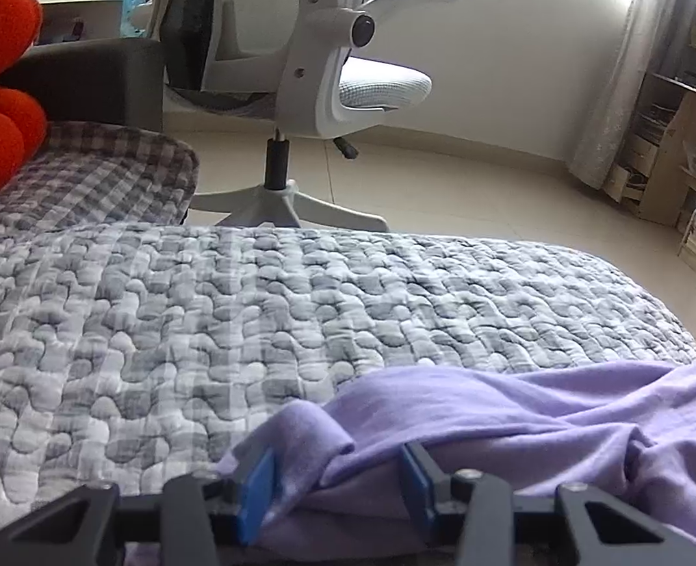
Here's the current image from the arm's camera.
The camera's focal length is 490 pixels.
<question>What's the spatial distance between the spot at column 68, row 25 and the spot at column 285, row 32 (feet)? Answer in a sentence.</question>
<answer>Measured in 3D, the distance from the spot at column 68, row 25 to the spot at column 285, row 32 is 4.3 ft.</answer>
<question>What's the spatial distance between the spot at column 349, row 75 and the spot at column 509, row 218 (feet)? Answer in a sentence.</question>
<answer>Measured in 3D, the distance from the spot at column 349, row 75 to the spot at column 509, row 218 is 3.4 ft.</answer>
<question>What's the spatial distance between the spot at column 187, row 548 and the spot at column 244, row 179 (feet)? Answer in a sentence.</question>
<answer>Measured in 3D, the distance from the spot at column 187, row 548 to the spot at column 244, row 179 is 5.2 ft.</answer>
